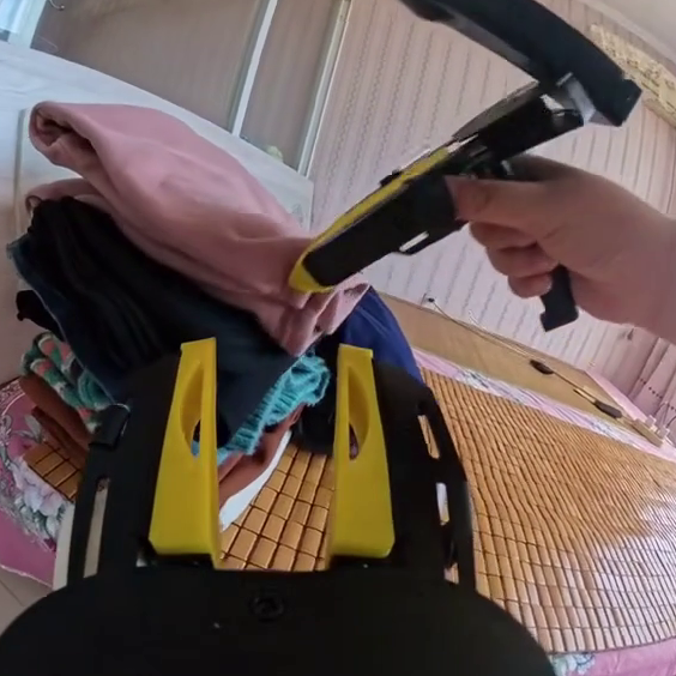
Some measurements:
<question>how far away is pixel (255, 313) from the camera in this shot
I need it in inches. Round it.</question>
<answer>The distance from the camera to pixel (255, 313) is 9 inches.</answer>
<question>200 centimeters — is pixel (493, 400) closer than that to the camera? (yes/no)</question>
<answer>yes</answer>
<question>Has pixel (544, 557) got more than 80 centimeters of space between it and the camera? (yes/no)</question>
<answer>no</answer>
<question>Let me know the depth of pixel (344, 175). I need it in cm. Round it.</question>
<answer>Looking through the camera, pixel (344, 175) is about 207 centimeters away.</answer>
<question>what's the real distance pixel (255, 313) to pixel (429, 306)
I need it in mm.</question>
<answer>The 3D distance between pixel (255, 313) and pixel (429, 306) comes to 2105 millimeters.</answer>
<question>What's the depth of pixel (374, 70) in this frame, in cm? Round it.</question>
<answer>The z-distance from the camera to pixel (374, 70) is 182 centimeters.</answer>
